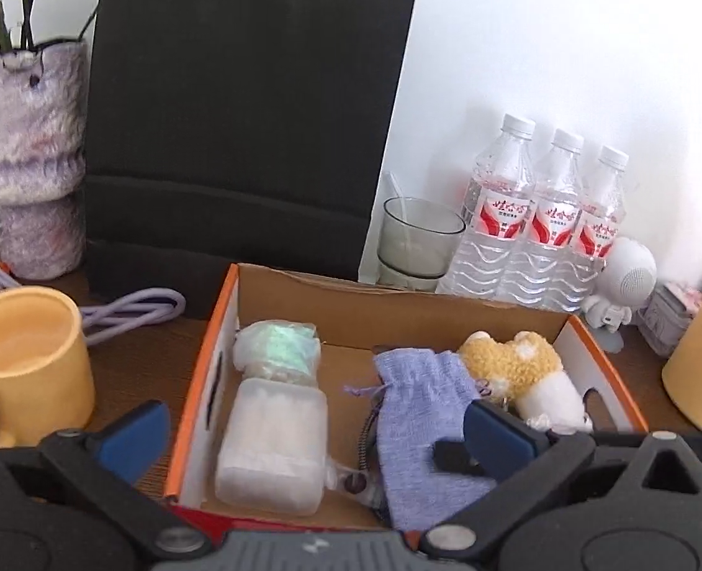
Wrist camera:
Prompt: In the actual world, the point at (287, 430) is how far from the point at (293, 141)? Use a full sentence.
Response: The point at (287, 430) and the point at (293, 141) are 21.6 centimeters apart.

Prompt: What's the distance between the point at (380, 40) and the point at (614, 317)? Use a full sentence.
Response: The distance from the point at (380, 40) to the point at (614, 317) is 43.8 centimeters.

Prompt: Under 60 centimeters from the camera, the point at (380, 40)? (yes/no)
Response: Yes

